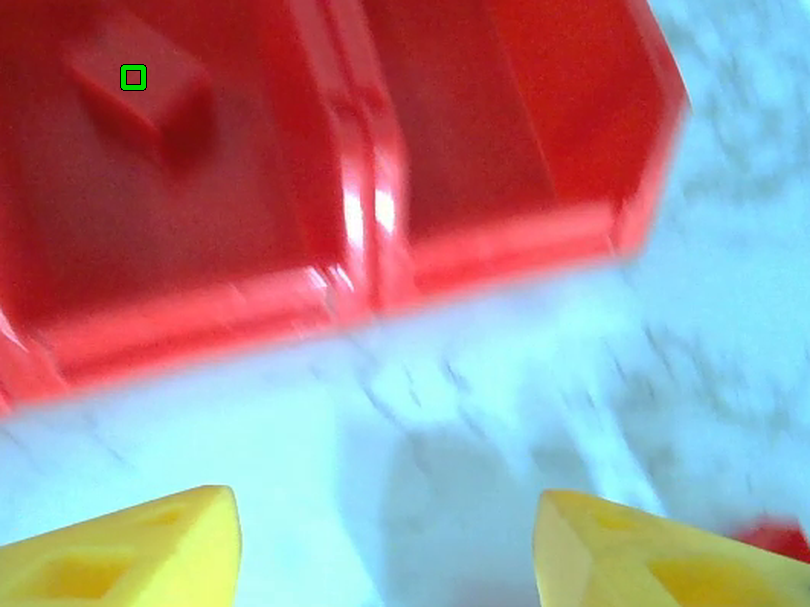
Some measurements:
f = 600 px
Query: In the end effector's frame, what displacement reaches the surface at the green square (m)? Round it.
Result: 0.09 left; 0.05 up; 0.16 forward
